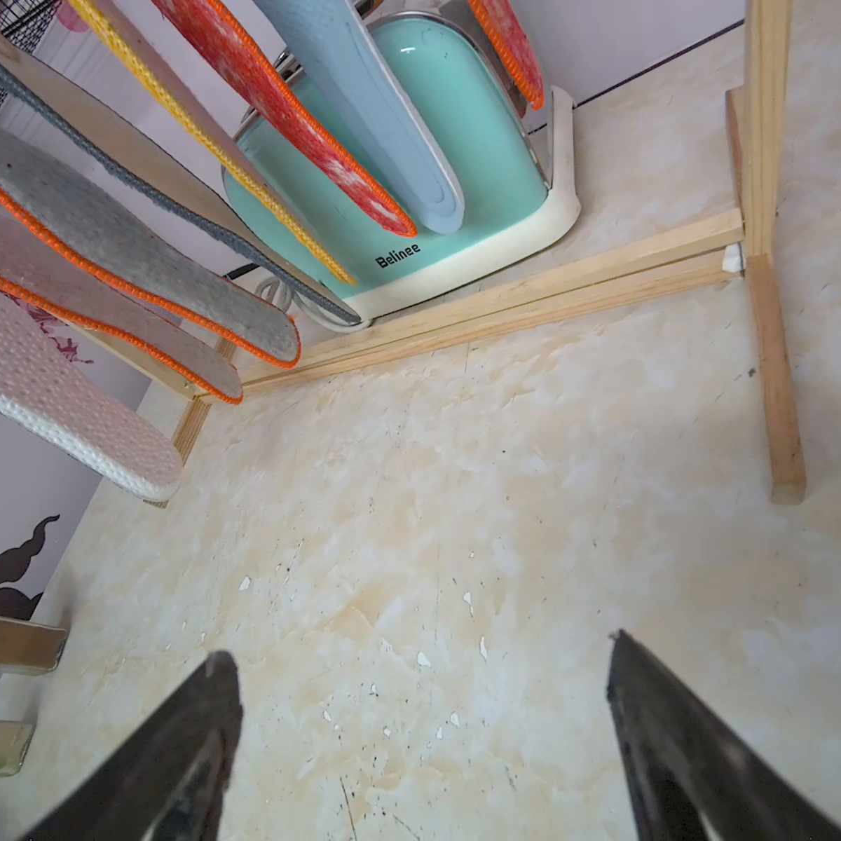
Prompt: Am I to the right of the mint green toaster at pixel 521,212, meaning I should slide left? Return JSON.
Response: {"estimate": false}

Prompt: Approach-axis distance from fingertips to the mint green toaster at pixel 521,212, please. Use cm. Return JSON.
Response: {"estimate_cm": 31.9}

